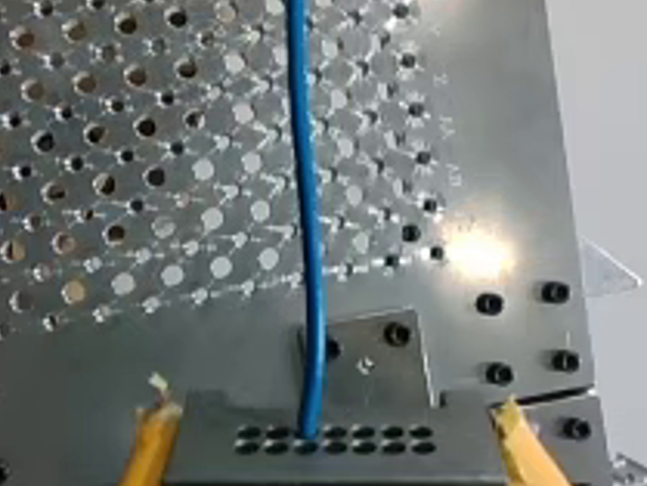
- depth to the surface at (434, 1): 392 millimeters.
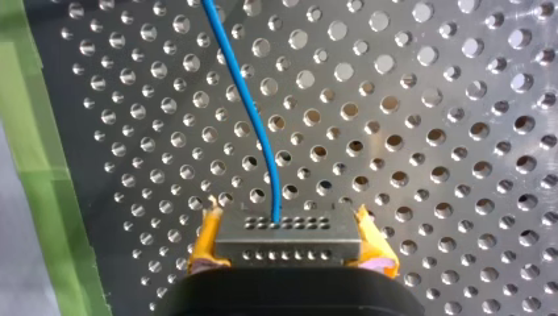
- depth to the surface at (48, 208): 267 millimeters.
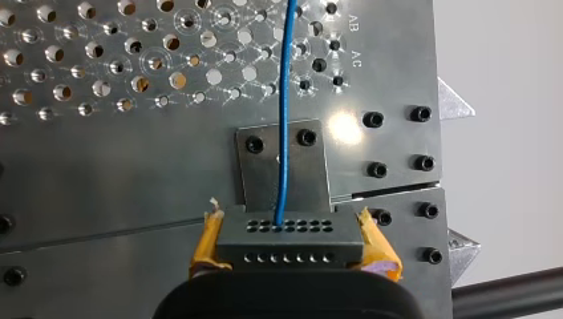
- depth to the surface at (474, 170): 292 millimeters.
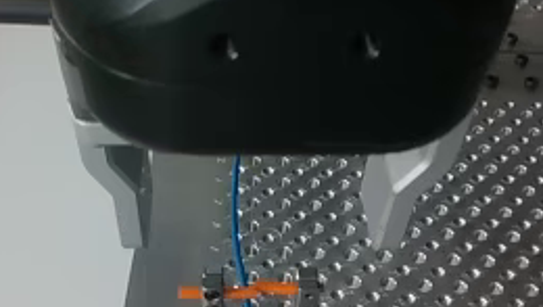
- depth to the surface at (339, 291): 367 millimeters.
